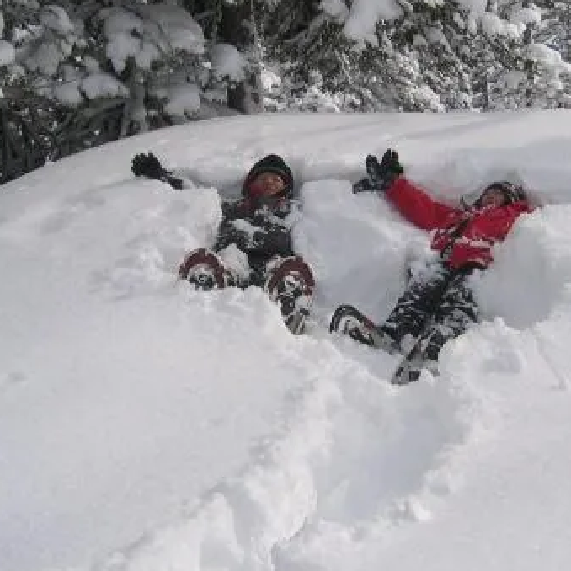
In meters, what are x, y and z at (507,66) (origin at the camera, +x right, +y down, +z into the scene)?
(2.32, -2.29, 8.99)

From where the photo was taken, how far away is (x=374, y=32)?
26.5ft

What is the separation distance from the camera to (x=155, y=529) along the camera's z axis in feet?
10.1

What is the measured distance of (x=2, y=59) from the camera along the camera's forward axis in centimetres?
718

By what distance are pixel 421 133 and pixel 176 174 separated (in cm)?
206

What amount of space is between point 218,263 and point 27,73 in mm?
3945

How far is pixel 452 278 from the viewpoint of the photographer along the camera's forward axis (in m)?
5.65

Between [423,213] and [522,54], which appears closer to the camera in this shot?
[423,213]

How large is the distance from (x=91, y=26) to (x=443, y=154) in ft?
13.2

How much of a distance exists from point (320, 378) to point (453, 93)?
1749 cm

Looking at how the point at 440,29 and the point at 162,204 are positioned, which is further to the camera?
the point at 440,29

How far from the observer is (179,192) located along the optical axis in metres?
6.29

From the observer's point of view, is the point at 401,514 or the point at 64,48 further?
the point at 64,48

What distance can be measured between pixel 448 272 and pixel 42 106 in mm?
4970

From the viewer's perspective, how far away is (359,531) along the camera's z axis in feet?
9.89

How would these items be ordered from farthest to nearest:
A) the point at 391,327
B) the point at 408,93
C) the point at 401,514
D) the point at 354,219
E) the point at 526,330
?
the point at 408,93, the point at 354,219, the point at 391,327, the point at 526,330, the point at 401,514

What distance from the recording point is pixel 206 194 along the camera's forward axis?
630 centimetres

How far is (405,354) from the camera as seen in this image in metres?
5.16

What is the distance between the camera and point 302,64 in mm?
10106

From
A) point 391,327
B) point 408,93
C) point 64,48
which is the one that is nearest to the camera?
point 391,327

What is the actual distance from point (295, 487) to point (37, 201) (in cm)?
361

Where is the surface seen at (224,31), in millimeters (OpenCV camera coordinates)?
(-672, -2815, 9547)

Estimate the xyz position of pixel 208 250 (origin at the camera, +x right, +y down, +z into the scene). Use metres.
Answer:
(-0.48, -0.22, 5.45)
